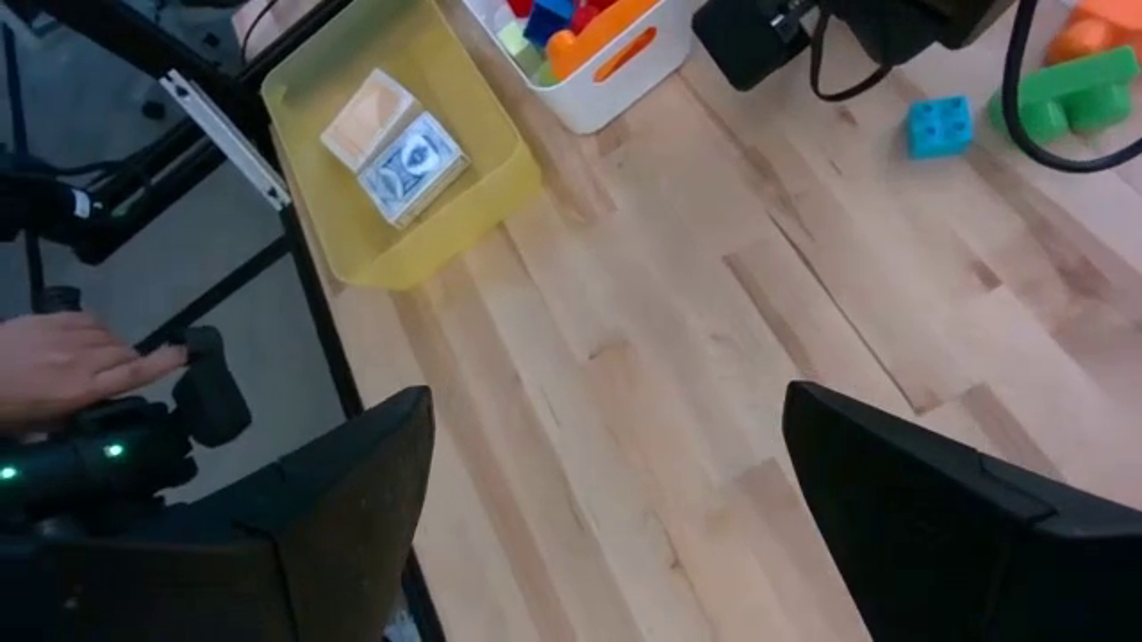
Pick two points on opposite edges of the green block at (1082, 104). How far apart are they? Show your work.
True size ≈ 4.4 cm
Edge pixels: (1071, 61), (1090, 131)
Size in pixels = √((1090 - 1071)² + (131 - 61)²) = 73 px
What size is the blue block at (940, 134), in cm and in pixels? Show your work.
True size ≈ 3.6 cm
Edge pixels: (936, 100), (943, 155)
Size in pixels = √((943 - 936)² + (155 - 100)²) = 55 px
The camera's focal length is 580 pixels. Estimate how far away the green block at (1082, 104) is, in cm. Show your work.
Depth = focal length · true size / size in pixels = 580 · 4.4 / 73 = 35.0 cm
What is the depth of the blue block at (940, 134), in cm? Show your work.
Depth = focal length · true size / size in pixels = 580 · 3.6 / 55 = 38.0 cm
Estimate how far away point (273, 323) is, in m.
1.519
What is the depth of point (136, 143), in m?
2.201
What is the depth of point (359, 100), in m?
0.562
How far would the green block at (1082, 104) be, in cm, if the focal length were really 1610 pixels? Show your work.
Depth = focal length · true size / size in pixels = 1610 · 4.4 / 73 = 97.0 cm
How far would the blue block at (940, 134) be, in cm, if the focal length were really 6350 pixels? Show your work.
Depth = focal length · true size / size in pixels = 6350 · 3.6 / 55 = 415.6 cm
